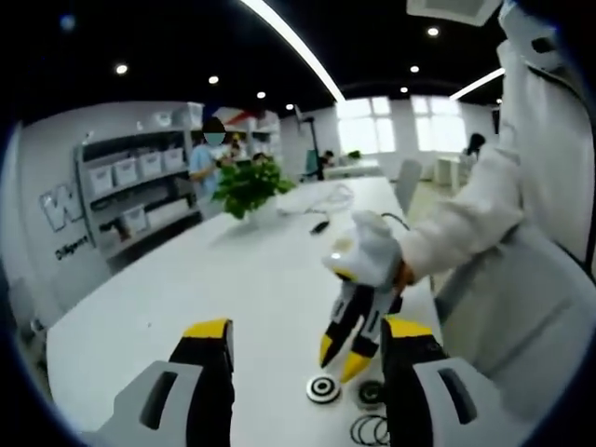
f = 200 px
Camera-wise, pixel (154, 197) or pixel (287, 379), which is closer?
(1) pixel (287, 379)
(2) pixel (154, 197)
-> 1
Pixel (338, 124) is it farther from camera than pixel (241, 118)?
(1) Yes
(2) No
-> 1
How far does pixel (201, 163) sit from pixel (241, 118)?
(1) 49 ft
(2) 27 ft
(3) 8 ft
(4) 15 ft
-> 3
Is pixel (201, 163) more distant from the camera than 11 ft?
(1) Yes
(2) No
-> 2
Give me the depth of pixel (224, 107).
(1) 11 ft
(2) 19 ft
(3) 6 ft
(4) 34 ft
-> 1
